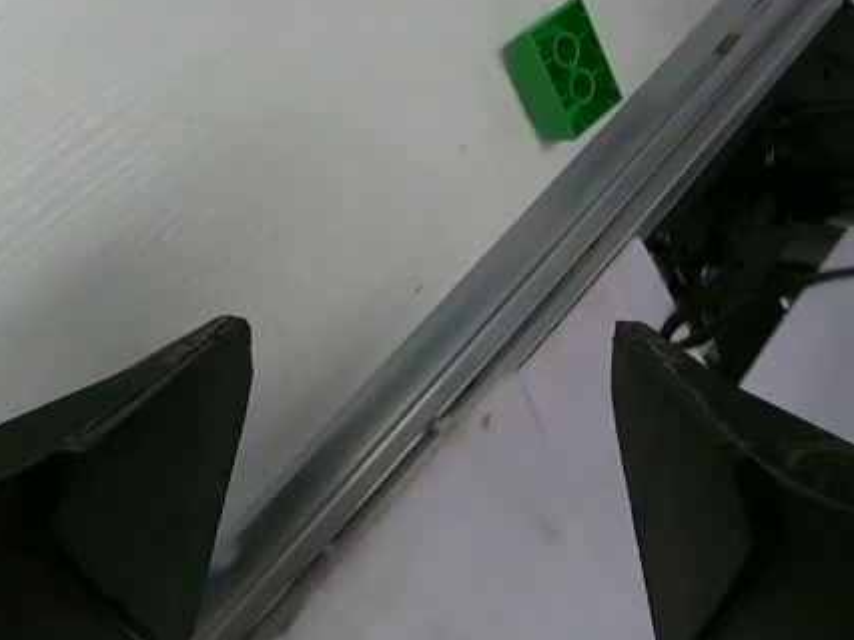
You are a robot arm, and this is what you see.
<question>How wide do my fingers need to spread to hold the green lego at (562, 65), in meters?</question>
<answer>0.038 m or so.</answer>
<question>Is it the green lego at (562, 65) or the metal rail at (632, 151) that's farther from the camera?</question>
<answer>I think the metal rail.</answer>
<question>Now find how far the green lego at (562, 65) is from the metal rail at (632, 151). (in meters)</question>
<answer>0.075 m</answer>
